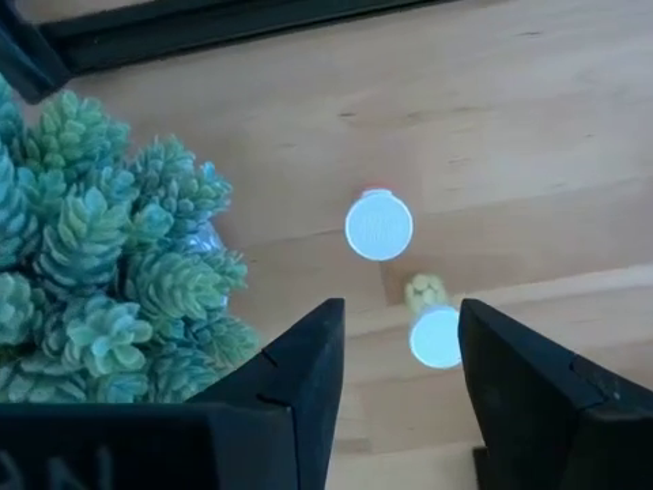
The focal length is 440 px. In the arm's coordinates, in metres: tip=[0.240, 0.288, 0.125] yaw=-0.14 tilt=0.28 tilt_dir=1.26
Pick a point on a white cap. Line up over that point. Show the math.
White cap: at (378, 222)
Where the gripper would land: (368, 265)
Gap right in the image ≈ 0.000 m
Gap up in the image ≈ 0.024 m
Image right, in the arm's axes = (cos(yaw), sin(yaw)) = (cos(-0.14), sin(-0.14)) = (0.990, -0.140)
Image up, in the arm's axes = (-sin(yaw), cos(yaw)) = (0.140, 0.990)
Move = gap right * image right + gap up * image up = 0.000 * (0.990, -0.140) + 0.024 * (0.140, 0.990) = (0.003, 0.024) m
Goal = tip + move = (0.240, 0.288) + (0.003, 0.024) = (0.243, 0.312) m
Distance to move = sqrt(0.003^2 + 0.024^2) = 0.024 m
Lined up already (within 0.02 m)? 0.024 >= 0.02, so no
